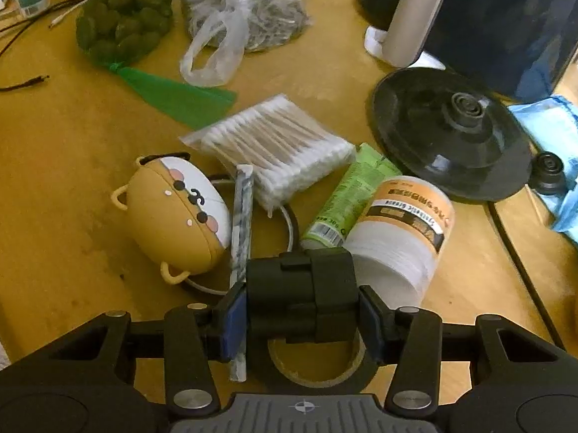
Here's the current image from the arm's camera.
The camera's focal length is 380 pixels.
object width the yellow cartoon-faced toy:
50 mm.
